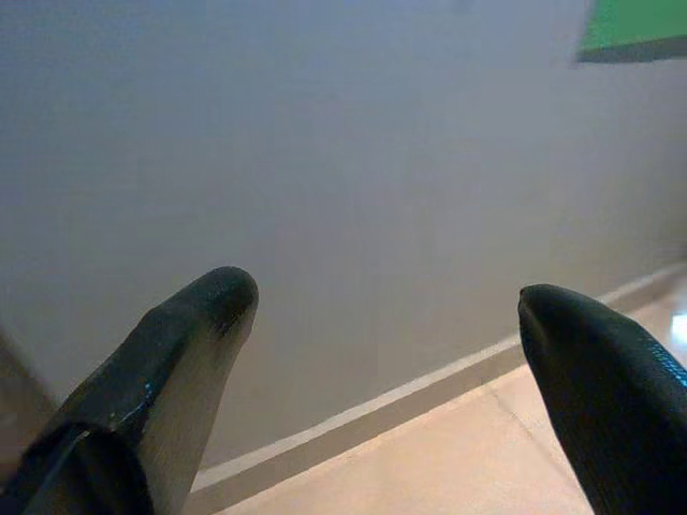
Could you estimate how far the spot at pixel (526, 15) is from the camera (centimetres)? The camera is 44.5 centimetres from the spot at pixel (526, 15).
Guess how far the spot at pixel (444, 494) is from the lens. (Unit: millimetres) About 727 millimetres from the camera.
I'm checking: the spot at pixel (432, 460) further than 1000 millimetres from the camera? No
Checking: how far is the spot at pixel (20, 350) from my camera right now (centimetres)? 40.7 centimetres from the camera.
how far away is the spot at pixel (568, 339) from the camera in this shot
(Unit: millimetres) 82 millimetres.
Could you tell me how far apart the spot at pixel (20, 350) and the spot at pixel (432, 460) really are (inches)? 25.0 inches or so.
